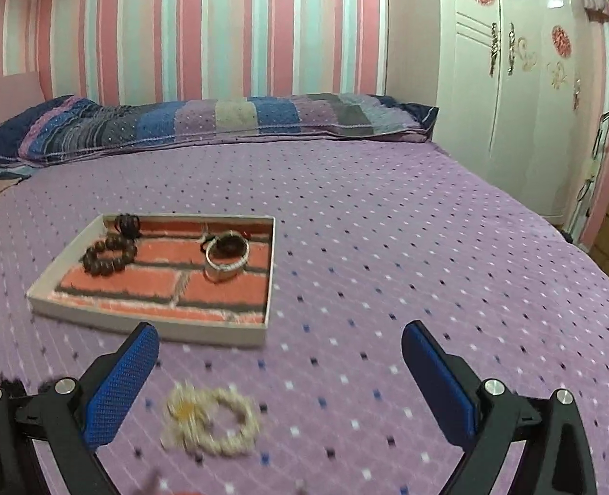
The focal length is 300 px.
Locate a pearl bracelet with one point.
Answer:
(213, 421)

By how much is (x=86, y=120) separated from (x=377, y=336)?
1540 millimetres

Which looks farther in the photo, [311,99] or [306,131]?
[311,99]

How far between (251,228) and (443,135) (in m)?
1.191

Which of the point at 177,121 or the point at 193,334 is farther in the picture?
the point at 177,121

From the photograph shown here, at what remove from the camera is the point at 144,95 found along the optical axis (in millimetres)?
1425

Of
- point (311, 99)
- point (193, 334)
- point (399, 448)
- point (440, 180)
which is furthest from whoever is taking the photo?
point (311, 99)

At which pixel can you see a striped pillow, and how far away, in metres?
(206, 120), 1.037 metres

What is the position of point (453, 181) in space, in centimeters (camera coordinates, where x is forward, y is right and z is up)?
(82.2, 46.3, 19.9)

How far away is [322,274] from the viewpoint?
0.416 m

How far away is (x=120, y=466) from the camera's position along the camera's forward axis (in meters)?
0.158

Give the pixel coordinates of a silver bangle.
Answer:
[227, 257]

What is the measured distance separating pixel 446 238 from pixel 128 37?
6.286ft

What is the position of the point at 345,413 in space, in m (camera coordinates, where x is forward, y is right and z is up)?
(0.237, 0.040, -0.150)

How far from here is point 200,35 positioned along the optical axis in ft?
4.299

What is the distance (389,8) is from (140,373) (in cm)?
208.1

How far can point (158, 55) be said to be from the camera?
4.317 ft

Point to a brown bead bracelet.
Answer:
(110,255)

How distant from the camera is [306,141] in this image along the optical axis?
43.96 inches

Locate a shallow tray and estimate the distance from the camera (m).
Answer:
(157, 286), 0.366 m

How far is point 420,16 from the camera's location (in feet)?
3.556

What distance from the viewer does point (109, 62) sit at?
1.249 m

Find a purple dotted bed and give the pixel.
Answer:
(373, 225)
